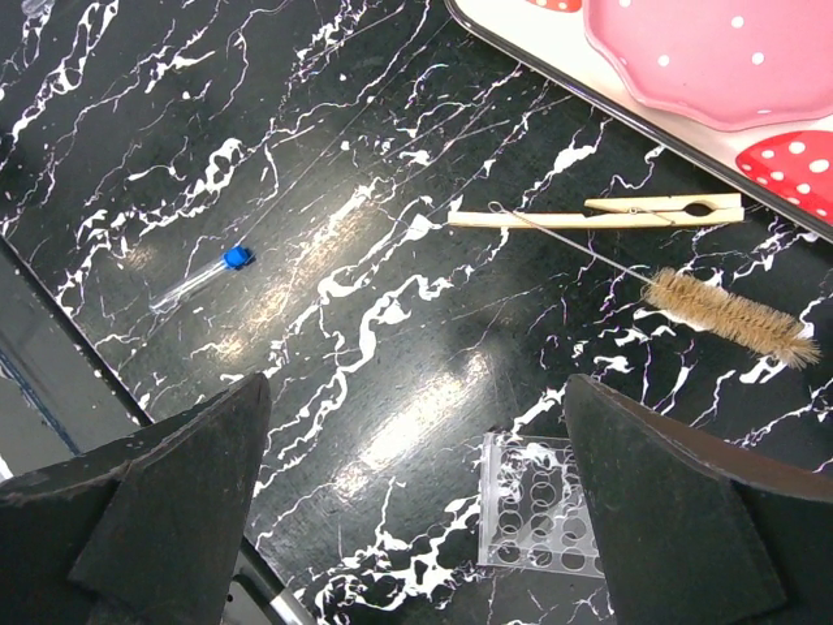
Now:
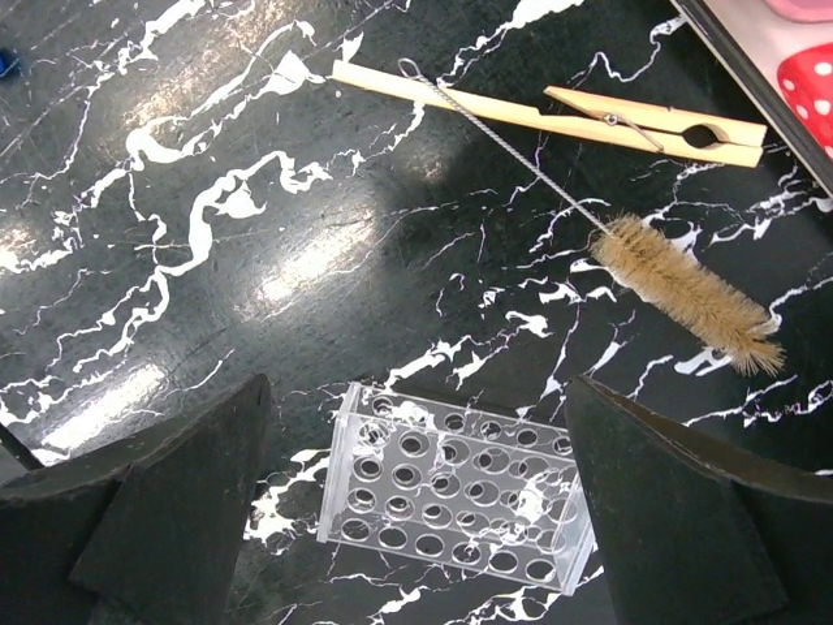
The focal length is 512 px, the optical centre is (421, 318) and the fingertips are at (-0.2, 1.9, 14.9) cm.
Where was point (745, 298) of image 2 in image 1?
[770, 309]
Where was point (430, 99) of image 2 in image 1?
[511, 223]
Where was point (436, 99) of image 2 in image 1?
[515, 222]
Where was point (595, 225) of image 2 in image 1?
[642, 280]
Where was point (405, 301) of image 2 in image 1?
[517, 362]
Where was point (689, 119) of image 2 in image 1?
[685, 200]
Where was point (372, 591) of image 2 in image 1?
out of view
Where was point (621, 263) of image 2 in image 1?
[668, 302]
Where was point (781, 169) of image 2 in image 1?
[766, 220]
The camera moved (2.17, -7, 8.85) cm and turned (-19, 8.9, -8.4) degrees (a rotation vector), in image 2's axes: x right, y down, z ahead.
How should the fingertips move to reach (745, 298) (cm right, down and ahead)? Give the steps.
Same point in image 1: (770, 309)
Lens distortion: small
Corrected for the turn = (770, 309) rotated by (19, -8.9, 8.4) degrees = (686, 186)
Shift in y = 186 - 298 = -112 px
Pixels from centre = 186 - 318 = -132 px
Depth = (focal length * move down - pixels from centre * move ahead) / shift = (512 * (-7) - (-132) * 8.85) / (-112) = (-3584 - (-1168.2)) / (-112) = -2415.8 / (-112) = 21.6 cm
Right of the camera ~ 13.9 cm
Down from the camera ~ -0.8 cm
Offset = (right, down, depth) - fingertips = (13.9, -0.8, 21.6) - (-0.2, 1.9, 14.9) = (14.1, -2.7, 6.7) cm
Between the fingers? no
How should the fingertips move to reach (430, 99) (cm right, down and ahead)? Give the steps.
Same point in image 1: (511, 223)
Lens distortion: small
Corrected for the turn = (511, 223) rotated by (19, -8.9, 8.4) degrees = (464, 43)
Shift in y = 43 - 99 = -56 px
Pixels from centre = 43 - 318 = -275 px
Depth = (focal length * move down - pixels from centre * move ahead) / shift = (512 * (-7) - (-275) * 8.85) / (-56) = (-3584 - (-2433.75)) / (-56) = -1150.25 / (-56) = 20.5 cm
Right of the camera = (x - centre x) * depth / focal length = (430 - 421) * 20.5 / 512 = 0.4 cm
Down from the camera = (y - centre y) * depth / focal length = (99 - 318) * 20.5 / 512 = -8.8 cm
Offset = (right, down, depth) - fingertips = (0.4, -8.8, 20.5) - (-0.2, 1.9, 14.9) = (0.6, -10.7, 5.6) cm
Between the fingers? no
